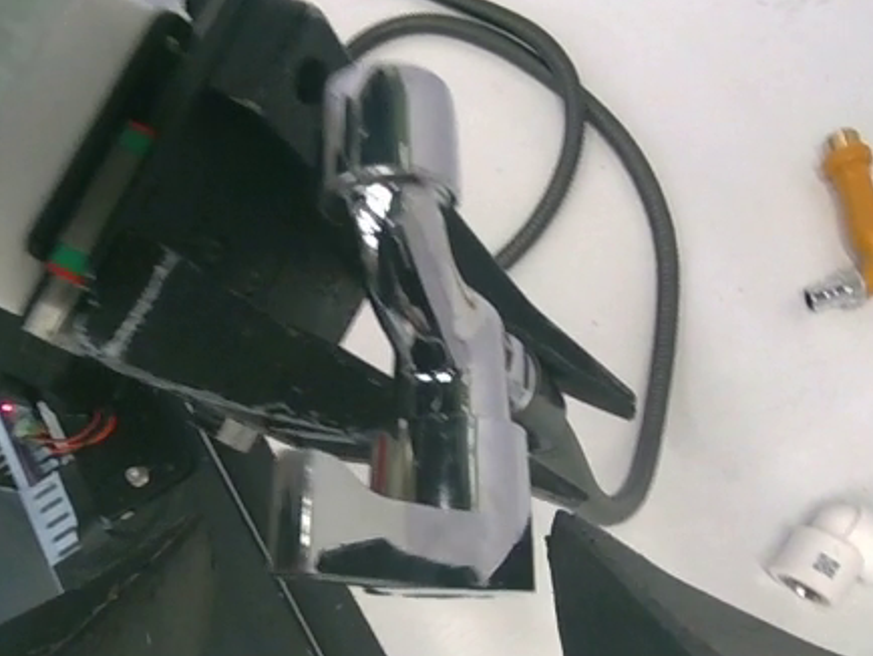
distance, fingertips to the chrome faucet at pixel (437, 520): 3 centimeters.
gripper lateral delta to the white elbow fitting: 24 centimeters right.
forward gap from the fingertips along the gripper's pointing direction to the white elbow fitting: 14 centimeters.
